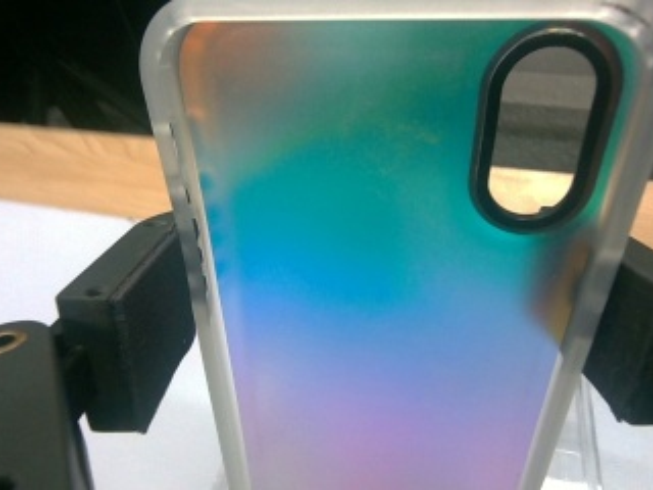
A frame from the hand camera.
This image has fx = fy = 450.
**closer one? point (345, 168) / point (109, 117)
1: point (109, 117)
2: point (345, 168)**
2: point (345, 168)

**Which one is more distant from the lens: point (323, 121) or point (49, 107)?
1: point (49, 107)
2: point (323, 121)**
1: point (49, 107)

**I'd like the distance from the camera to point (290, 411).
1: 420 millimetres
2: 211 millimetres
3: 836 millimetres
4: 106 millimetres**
4: 106 millimetres

